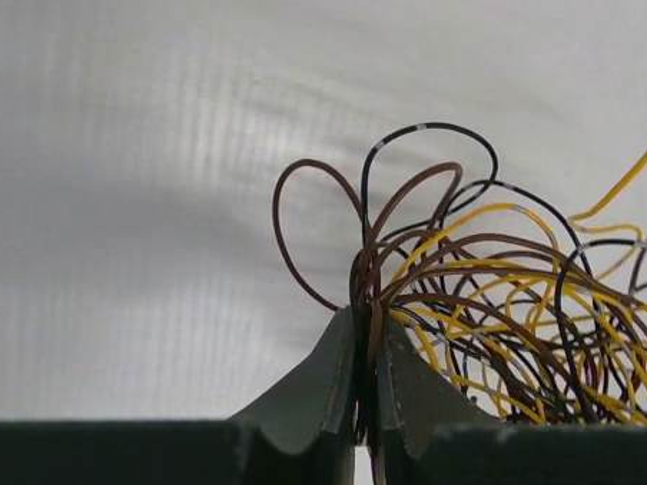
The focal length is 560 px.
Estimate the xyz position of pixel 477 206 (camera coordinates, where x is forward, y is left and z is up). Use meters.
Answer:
(0.225, -0.063, 0.015)

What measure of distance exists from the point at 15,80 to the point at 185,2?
5.3cm

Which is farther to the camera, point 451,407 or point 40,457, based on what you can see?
point 451,407

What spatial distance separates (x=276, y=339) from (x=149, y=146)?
0.266 feet

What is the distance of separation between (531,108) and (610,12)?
54 mm

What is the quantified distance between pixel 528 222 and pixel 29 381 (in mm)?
196

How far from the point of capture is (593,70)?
229 mm

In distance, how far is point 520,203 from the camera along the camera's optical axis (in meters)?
0.23

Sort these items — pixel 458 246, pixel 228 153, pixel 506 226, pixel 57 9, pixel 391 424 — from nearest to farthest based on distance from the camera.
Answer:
pixel 391 424 < pixel 57 9 < pixel 228 153 < pixel 458 246 < pixel 506 226

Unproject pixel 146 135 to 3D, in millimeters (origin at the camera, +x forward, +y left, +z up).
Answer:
(178, 54, 33)

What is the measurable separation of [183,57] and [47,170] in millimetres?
52

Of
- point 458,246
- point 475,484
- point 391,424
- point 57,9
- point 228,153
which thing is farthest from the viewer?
point 458,246

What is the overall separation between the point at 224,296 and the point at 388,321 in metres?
0.08

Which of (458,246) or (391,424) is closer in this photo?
(391,424)

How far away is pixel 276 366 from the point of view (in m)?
0.21

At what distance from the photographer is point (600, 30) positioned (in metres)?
0.23

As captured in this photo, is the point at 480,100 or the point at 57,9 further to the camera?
the point at 480,100

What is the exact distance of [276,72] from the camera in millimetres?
187

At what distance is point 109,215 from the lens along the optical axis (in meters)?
0.18

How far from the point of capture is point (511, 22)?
0.692 feet

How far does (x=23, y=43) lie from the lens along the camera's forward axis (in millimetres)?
162

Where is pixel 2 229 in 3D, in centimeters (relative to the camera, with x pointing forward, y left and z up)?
(17.2, 9.3, 0.4)

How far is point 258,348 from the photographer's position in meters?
0.21
